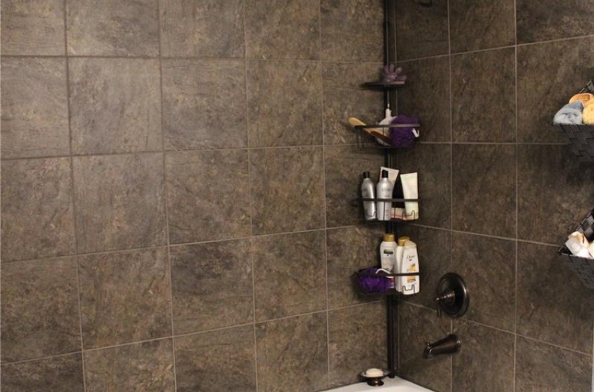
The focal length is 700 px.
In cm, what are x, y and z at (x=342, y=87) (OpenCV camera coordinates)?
(18, -44, 287)

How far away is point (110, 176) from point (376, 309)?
1.27 meters

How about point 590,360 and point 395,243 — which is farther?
point 395,243

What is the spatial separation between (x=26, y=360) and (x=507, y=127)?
5.91ft

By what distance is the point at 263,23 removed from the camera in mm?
2662

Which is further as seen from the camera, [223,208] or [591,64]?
[223,208]

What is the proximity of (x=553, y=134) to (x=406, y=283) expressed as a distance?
0.87 m

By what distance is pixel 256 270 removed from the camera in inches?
107

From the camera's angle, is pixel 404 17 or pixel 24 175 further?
pixel 404 17

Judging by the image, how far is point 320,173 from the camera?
9.32 feet

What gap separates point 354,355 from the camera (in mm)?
2965

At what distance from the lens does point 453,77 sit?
2615 mm

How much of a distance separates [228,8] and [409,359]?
1.59 m

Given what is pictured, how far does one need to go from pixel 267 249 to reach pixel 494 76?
3.47ft

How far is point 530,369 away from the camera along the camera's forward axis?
237 centimetres

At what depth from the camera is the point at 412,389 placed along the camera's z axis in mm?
2830

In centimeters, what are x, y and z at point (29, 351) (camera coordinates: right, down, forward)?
(-89, 52, 233)

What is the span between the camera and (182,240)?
8.40ft

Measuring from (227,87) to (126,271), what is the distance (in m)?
0.77

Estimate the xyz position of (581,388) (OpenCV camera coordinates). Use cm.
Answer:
(89, 61, 220)

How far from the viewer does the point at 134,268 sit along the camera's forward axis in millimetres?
2488
